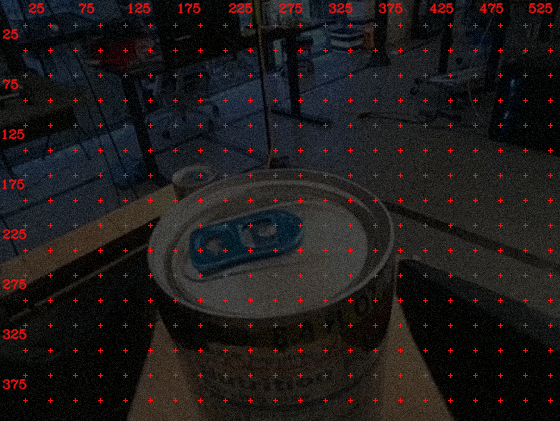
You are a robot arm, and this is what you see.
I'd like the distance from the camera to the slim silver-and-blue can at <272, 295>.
66 mm
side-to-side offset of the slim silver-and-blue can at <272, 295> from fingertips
7 mm to the left
